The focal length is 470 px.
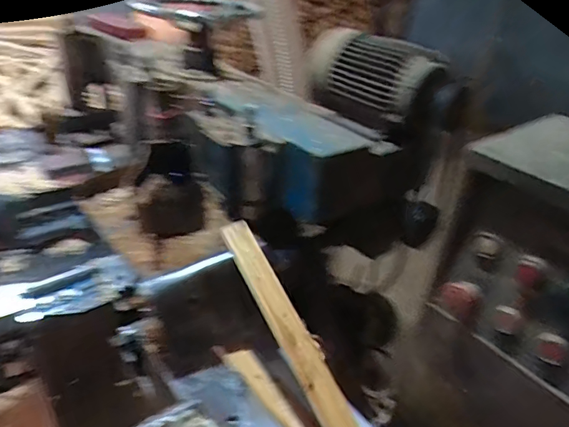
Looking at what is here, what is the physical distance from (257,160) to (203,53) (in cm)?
49.6

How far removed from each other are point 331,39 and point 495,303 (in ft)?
2.062

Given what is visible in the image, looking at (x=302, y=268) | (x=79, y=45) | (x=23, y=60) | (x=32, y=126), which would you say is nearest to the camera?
(x=302, y=268)

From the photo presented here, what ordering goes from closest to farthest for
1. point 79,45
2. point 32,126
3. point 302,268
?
point 302,268
point 79,45
point 32,126

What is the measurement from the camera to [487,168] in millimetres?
517

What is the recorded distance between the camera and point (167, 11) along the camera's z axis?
104.3cm

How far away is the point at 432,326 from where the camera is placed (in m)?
0.641

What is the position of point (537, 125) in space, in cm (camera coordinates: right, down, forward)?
(34.9, -12.1, 64.2)

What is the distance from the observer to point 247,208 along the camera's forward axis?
0.816m

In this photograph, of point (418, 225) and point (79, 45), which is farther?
point (79, 45)

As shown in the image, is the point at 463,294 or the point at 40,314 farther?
the point at 40,314

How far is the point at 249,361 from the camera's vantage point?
0.780m

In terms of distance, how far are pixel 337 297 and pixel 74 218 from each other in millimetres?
674

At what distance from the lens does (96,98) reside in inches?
58.94

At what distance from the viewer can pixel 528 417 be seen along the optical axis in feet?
1.847

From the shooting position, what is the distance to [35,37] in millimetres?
2152

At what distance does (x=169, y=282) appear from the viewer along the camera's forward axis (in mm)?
713

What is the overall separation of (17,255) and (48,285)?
0.154m

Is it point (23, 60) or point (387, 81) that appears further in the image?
point (23, 60)

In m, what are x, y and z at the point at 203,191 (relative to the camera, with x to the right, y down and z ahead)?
(-0.149, -0.040, 0.856)

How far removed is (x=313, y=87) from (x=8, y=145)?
3.426 feet

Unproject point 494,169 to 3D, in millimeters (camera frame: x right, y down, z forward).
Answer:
(228, -48, 505)

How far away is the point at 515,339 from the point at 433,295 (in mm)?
113
